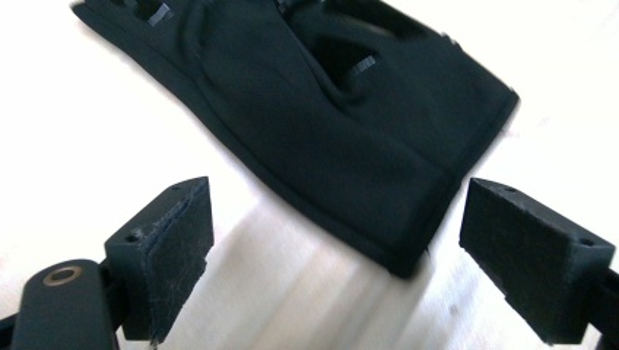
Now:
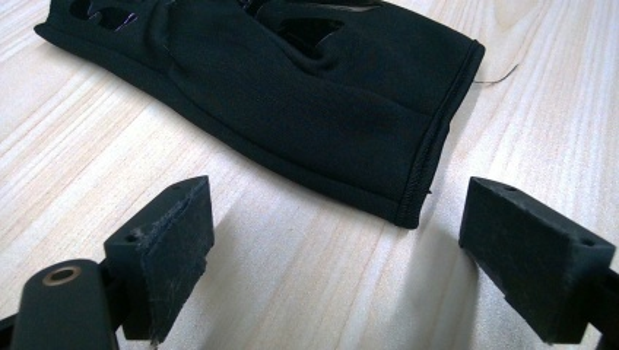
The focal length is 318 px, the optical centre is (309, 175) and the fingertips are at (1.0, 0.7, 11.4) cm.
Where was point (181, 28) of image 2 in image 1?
[216, 37]
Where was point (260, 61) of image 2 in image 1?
[287, 86]
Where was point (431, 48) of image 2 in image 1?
[463, 95]
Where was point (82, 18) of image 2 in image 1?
[119, 4]
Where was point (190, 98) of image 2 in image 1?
[215, 111]
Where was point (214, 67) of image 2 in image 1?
[243, 87]
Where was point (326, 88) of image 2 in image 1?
[348, 126]
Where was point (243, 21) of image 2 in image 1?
[277, 35]
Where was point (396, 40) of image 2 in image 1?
[430, 80]
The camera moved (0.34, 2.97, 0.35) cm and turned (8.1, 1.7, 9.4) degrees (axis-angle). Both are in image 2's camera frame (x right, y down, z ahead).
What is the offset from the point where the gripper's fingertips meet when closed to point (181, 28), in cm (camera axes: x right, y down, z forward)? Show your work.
In image 1: (216, 37)
Lens distortion: small
With the camera's turn undone = (216, 37) rotated by (-8.1, -1.7, -9.4) degrees = (193, 103)
Shift in y = 103 - 28 = 75 px
Pixels from centre = 103 - 175 = -72 px
Depth = (focal length * move down - pixels from centre * move ahead) / shift = (318 * 2.97 - (-72) * 0.35) / 75 = (944.46 - (-25.2)) / 75 = 969.66 / 75 = 12.9 cm
Right of the camera = (x - centre x) * depth / focal length = (181 - 309) * 12.9 / 318 = -5.2 cm
Down from the camera = (y - centre y) * depth / focal length = (28 - 175) * 12.9 / 318 = -6.0 cm
From the fingertips = (right, down, depth) - fingertips = (-5.2, -6.0, 12.9) - (1.0, 0.7, 11.4) = (-6.2, -6.7, 1.5) cm
Between the fingers? no
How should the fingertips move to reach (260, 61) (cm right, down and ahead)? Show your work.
In image 1: (287, 86)
Lens distortion: small
With the camera's turn undone = (287, 86) rotated by (-8.1, -1.7, -9.4) degrees = (268, 138)
Shift in y = 138 - 61 = 77 px
Pixels from centre = 138 - 175 = -37 px
Depth = (focal length * move down - pixels from centre * move ahead) / shift = (318 * 2.97 - (-37) * 0.35) / 77 = (944.46 - (-12.95)) / 77 = 957.41 / 77 = 12.4 cm
Right of the camera = (x - centre x) * depth / focal length = (260 - 309) * 12.4 / 318 = -1.9 cm
Down from the camera = (y - centre y) * depth / focal length = (61 - 175) * 12.4 / 318 = -4.4 cm
From the fingertips = (right, down, depth) - fingertips = (-1.9, -4.4, 12.4) - (1.0, 0.7, 11.4) = (-2.9, -5.1, 1.0) cm
Between the fingers? no
